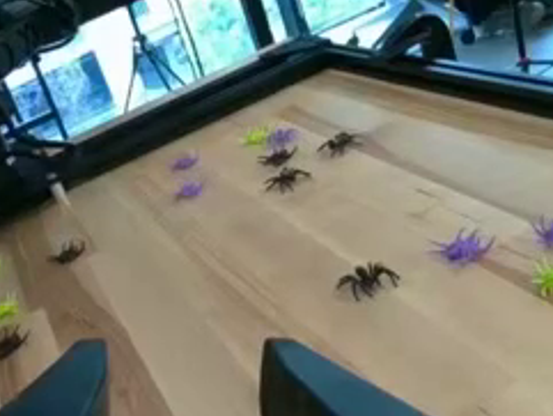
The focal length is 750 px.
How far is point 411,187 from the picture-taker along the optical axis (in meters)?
0.522

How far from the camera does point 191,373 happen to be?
1.315ft

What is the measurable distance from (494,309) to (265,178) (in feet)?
0.846

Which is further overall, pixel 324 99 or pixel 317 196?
pixel 324 99

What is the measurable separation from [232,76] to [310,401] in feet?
2.504

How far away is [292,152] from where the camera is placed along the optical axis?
2.087 ft

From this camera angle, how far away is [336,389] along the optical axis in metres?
0.089

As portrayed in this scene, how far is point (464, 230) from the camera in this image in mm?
454

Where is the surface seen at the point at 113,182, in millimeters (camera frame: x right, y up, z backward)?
(-158, 25, -707)

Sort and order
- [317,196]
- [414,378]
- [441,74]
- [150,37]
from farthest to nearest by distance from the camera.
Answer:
[150,37]
[441,74]
[317,196]
[414,378]

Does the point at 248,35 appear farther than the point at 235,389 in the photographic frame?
Yes

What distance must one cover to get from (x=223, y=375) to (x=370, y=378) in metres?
0.077

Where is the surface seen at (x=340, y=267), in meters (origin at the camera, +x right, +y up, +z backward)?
(0.036, -0.036, -0.457)

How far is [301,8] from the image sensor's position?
11.079 feet

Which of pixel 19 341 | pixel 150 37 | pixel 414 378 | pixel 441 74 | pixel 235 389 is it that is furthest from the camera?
pixel 150 37

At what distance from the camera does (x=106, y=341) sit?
1.485 ft

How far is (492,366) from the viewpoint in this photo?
0.349 m

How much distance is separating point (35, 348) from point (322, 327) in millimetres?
192

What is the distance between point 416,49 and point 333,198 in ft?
0.816

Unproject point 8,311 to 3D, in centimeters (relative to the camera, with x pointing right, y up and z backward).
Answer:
(-19.9, -7.7, -52.6)

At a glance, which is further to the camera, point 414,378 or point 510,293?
point 510,293

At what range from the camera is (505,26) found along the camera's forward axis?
340.3 centimetres

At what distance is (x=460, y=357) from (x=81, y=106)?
3116 mm
